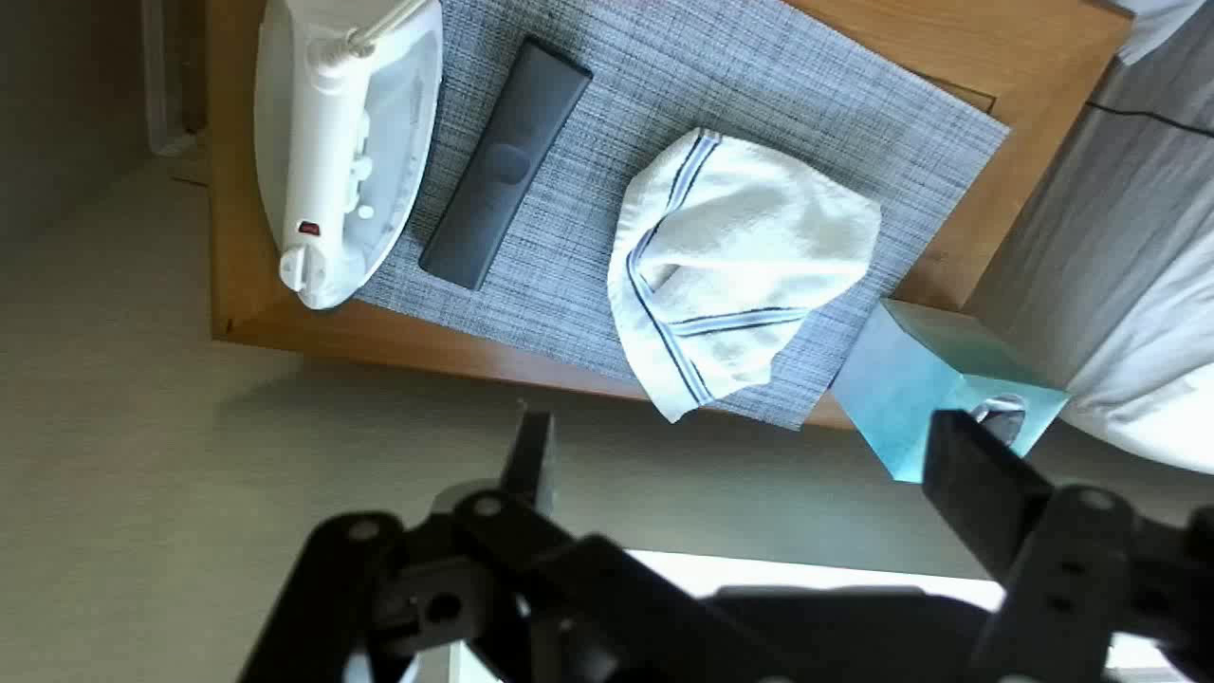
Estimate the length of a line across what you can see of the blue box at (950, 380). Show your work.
Physical size ≈ 15.2 cm
Endpoints: (883, 463), (990, 332)
Size in pixels = √((990 − 883)² + (463 − 332)²) = 169 px
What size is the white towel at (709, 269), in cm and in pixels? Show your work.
Physical size ≈ 21.6 cm
Endpoints: (629, 360), (804, 164)
Size in pixels = √((804 − 629)² + (360 − 164)²) = 263 px
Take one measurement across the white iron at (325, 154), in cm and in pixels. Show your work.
Physical size ≈ 11.0 cm
Endpoints: (255, 154), (427, 154)
Size in pixels = 427 − 255 = 172 px
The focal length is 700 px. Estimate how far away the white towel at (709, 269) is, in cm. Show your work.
Distance = focal length × physical size / size in pixels = 700 × 21.6 / 263 = 57.5 cm
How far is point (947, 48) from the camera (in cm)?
53.2
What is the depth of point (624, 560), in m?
0.094
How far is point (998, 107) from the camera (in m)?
0.565
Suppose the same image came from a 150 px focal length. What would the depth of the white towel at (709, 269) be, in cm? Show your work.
Distance = focal length × physical size / size in pixels = 150 × 21.6 / 263 = 12.3 cm
